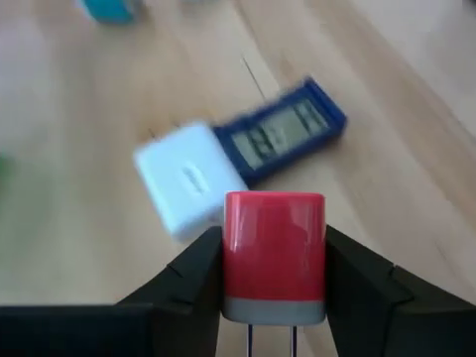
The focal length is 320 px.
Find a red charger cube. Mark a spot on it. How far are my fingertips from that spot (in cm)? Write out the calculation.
Where the fingertips would meet: pixel (272, 237), depth ≈ 11.0 cm
Red charger cube: pixel (274, 255), depth ≈ 7.9 cm
Ahead = object depth - fingertip depth = 7.9 - 11.0 = -3.1 cm
Right of the fingertips ≈ -0.2 cm
Down from the fingertips ≈ -0.1 cm
Total distance = sqrt(ahead^2 + right^2 + down^2) = sqrt((-3.1)^2 + (-0.2)^2 + (-0.1)^2) = 3.1 cm
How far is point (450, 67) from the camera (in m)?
0.181
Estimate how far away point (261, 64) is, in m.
0.194
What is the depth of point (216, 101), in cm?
18.6
